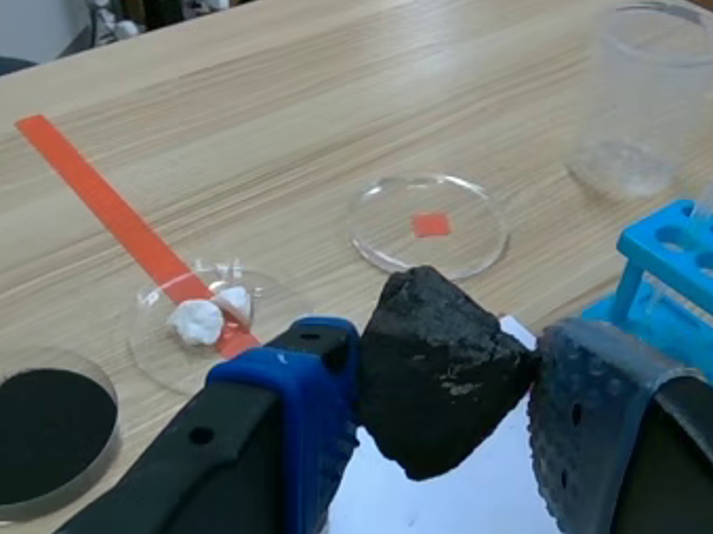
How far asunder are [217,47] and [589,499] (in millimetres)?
570

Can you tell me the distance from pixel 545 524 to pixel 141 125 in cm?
36.9

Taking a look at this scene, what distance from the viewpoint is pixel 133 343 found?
1.327ft

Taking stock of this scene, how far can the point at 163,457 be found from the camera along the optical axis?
99 mm

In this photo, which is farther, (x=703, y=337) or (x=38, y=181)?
(x=38, y=181)

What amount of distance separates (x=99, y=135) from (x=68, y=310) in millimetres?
162

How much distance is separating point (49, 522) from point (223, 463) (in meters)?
0.27

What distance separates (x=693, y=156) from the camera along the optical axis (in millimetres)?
559

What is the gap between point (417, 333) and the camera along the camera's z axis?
13.8 cm

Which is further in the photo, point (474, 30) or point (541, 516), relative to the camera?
point (474, 30)

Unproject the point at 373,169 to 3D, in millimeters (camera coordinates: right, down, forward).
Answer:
(10, -60, 527)

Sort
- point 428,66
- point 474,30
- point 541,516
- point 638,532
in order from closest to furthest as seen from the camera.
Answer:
1. point 638,532
2. point 541,516
3. point 428,66
4. point 474,30

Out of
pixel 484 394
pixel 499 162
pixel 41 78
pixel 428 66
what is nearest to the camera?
pixel 484 394

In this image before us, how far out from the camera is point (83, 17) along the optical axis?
1984 millimetres

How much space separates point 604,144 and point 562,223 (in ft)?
0.18

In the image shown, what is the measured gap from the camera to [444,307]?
0.14 m

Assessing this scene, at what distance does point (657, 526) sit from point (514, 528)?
0.24 metres

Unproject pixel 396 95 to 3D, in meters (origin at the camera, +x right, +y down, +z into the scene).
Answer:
(0.028, -0.120, 0.599)

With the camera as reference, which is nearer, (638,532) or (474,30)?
(638,532)

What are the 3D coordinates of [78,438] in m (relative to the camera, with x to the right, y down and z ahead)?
(-0.121, 0.075, 0.354)

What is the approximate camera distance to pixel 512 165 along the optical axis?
21.22 inches

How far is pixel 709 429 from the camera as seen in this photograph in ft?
0.34

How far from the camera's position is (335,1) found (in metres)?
0.71
